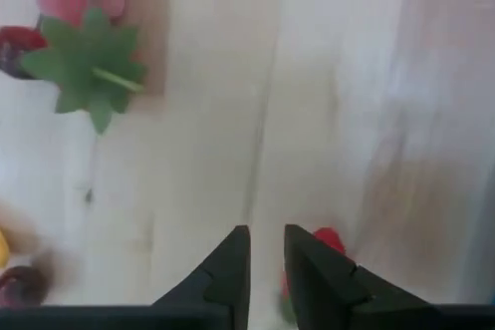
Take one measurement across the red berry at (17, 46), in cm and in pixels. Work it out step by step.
Actual span ~ 2.0 cm
Opposite edges: (6, 73), (26, 27)
Span in the image = sqrt((26 - 6)**2 + (73 - 27)**2) = 50 px
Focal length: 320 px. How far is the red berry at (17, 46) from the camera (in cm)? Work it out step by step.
Depth = focal length * actual span / span in the image = 320 * 2.0 / 50 = 12.8 cm
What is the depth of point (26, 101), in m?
0.148
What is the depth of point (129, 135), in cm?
14.2
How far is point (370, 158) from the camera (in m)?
0.126
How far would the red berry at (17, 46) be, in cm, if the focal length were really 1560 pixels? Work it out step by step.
Depth = focal length * actual span / span in the image = 1560 * 2.0 / 50 = 62.4 cm
